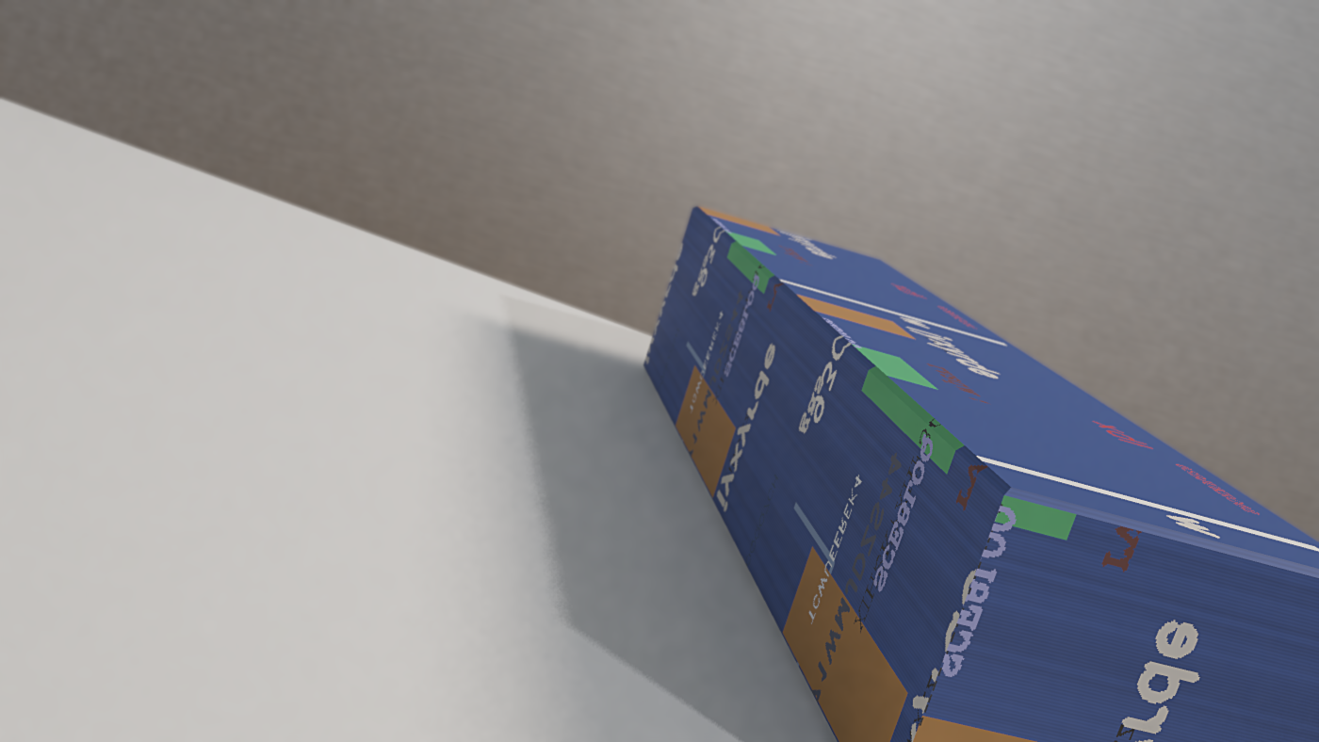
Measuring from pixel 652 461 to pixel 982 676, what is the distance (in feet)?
0.401

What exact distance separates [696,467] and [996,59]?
9.103ft

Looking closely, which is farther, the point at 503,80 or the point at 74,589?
the point at 503,80

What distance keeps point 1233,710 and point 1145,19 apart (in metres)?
2.962

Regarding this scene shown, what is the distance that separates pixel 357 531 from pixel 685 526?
6.2cm

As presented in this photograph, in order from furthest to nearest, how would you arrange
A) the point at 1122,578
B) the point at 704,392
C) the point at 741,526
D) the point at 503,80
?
the point at 503,80 → the point at 704,392 → the point at 741,526 → the point at 1122,578

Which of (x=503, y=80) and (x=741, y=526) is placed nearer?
(x=741, y=526)

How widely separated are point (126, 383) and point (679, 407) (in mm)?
111

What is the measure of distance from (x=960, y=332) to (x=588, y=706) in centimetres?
11.9

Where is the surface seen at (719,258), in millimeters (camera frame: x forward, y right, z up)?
(298, 12, 22)

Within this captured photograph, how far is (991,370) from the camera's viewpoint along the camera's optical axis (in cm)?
22.6

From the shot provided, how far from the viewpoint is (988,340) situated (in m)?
0.261

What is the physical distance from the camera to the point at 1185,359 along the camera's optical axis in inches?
120.45

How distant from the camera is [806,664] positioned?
0.628ft

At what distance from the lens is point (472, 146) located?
9.453 feet

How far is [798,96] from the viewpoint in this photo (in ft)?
9.498

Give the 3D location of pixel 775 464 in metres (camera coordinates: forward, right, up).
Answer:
(0.226, 0.017, -0.014)

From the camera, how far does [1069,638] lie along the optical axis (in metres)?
0.155

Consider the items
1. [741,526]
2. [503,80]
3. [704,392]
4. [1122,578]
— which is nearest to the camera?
[1122,578]

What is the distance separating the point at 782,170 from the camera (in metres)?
2.926

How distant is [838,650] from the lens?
18.2 centimetres

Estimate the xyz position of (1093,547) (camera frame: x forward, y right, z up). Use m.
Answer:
(0.153, 0.044, -0.018)
